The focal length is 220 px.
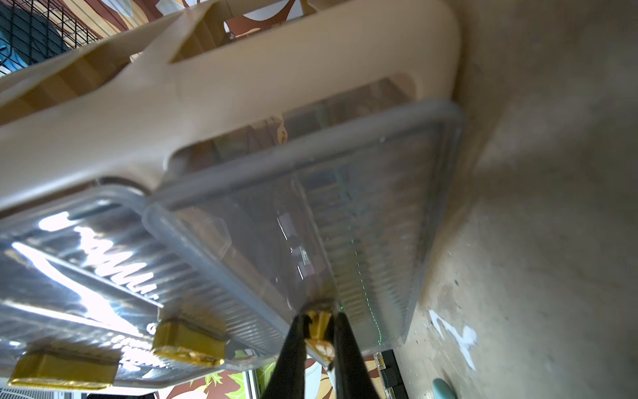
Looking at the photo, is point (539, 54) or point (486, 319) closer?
point (539, 54)

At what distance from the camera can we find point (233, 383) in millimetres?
671

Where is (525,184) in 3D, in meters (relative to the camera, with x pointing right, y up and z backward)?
(0.049, 0.003, -0.053)

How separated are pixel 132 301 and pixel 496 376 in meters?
0.143

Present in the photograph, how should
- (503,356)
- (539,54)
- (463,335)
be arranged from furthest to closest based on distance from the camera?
(463,335)
(503,356)
(539,54)

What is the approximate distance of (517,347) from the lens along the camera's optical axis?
0.241ft

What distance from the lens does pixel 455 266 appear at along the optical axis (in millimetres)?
99

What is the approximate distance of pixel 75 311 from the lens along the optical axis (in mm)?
76

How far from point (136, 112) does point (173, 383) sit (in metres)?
0.183

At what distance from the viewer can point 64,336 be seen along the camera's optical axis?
3.48 inches

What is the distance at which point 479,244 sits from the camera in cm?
7.7

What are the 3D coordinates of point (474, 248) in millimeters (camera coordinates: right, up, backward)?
(57, -17, -81)

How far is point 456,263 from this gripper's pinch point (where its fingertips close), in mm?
65

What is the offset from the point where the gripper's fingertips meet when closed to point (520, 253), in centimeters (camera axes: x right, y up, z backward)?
(5.5, 3.7, 3.5)

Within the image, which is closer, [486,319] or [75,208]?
[75,208]

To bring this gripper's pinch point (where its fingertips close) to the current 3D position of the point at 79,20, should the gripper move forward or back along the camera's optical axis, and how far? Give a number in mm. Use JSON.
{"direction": "forward", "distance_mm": 211}

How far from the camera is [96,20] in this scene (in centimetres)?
31.1

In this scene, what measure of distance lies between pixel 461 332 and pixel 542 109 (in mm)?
108

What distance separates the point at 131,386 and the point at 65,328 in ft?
0.300

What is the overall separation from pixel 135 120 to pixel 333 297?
3.40 inches

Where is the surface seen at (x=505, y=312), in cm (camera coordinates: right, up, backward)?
(6.2, -3.5, -7.4)

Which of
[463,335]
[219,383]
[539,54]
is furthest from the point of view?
[219,383]

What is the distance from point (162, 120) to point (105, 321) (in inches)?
3.28

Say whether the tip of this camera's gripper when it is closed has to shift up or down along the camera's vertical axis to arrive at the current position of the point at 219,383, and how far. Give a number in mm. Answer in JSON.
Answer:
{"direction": "down", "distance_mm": 471}

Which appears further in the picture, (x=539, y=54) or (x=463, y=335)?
(x=463, y=335)

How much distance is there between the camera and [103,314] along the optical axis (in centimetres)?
8.0

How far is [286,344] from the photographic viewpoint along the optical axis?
0.075 metres
